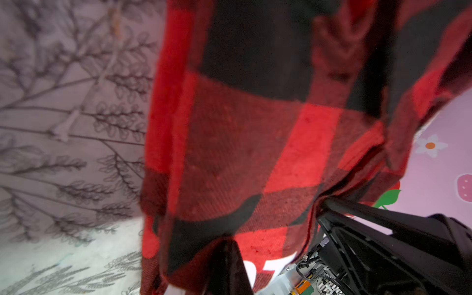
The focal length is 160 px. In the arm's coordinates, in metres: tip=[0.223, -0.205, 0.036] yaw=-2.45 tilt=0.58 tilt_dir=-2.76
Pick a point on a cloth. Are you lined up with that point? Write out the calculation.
Cloth: at (299, 90)
Spot straight below the gripper: (207, 211)
Offset right in the picture ≈ 0.022 m
Offset up in the picture ≈ 0.082 m
Picture right, in the arm's axes = (cos(yaw), sin(yaw)) = (cos(-2.45), sin(-2.45)) = (-0.770, -0.638)
Picture up, in the arm's axes = (-sin(yaw), cos(yaw)) = (0.638, -0.770)
Move = offset right × picture right + offset up × picture up = 0.022 × (-0.770, -0.638) + 0.082 × (0.638, -0.770) = (0.035, -0.077) m
New position = tip + move = (0.223, -0.205) + (0.035, -0.077) = (0.258, -0.282) m
Distance to move = √(0.035² + (-0.077)²) = 0.085 m
Lined up (within 0.02 m)? 0.085 ≥ 0.02, so no
